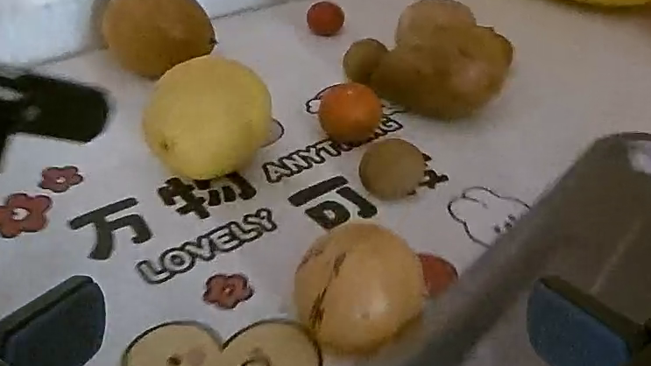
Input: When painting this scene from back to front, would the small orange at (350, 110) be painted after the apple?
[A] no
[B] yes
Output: [A] no
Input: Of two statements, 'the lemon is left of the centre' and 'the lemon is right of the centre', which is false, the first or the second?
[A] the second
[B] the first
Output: [A] the second
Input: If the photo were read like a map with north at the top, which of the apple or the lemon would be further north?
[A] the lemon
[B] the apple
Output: [A] the lemon
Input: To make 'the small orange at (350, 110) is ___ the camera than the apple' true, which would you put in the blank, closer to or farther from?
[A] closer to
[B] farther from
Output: [B] farther from
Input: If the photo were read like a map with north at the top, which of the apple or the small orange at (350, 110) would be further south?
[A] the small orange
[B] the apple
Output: [B] the apple
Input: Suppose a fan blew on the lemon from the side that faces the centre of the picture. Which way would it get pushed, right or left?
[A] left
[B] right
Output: [A] left
